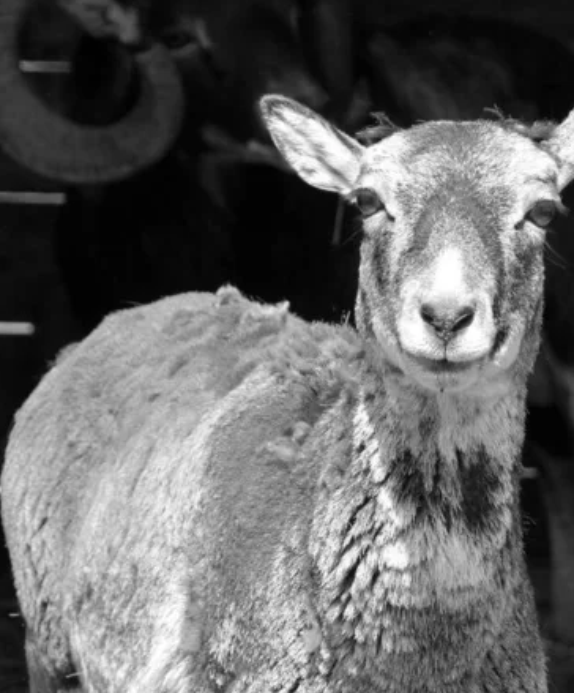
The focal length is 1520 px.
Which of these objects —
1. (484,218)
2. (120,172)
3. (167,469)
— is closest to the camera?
(484,218)

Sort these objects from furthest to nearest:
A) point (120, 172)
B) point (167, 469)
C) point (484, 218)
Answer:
1. point (120, 172)
2. point (167, 469)
3. point (484, 218)

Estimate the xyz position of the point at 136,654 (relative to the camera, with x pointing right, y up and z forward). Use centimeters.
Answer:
(-29, -60, 297)

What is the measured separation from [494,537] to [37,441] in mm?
1330

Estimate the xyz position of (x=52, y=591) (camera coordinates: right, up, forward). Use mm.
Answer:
(-516, -538, 3353)

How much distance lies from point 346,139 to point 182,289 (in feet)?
9.20

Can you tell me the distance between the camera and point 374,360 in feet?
8.64

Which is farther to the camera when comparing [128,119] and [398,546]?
[128,119]

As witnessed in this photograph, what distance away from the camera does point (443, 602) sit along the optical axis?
8.52ft

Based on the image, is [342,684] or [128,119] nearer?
[342,684]

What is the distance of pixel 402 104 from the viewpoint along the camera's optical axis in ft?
17.4

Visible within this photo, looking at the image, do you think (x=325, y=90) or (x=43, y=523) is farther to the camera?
(x=325, y=90)

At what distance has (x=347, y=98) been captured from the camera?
528 cm

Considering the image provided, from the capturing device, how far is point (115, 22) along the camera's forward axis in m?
5.28

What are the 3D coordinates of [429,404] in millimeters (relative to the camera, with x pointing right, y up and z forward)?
(240, -98, 2547)

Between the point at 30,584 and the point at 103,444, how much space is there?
39 cm

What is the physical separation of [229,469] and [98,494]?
0.45 metres

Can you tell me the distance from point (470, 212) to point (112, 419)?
46.1 inches

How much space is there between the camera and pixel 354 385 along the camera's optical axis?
2779 millimetres

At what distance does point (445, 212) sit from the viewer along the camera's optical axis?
2.49m

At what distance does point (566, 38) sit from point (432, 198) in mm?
3155

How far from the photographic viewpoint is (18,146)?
503 centimetres

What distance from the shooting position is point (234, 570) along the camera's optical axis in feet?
9.09
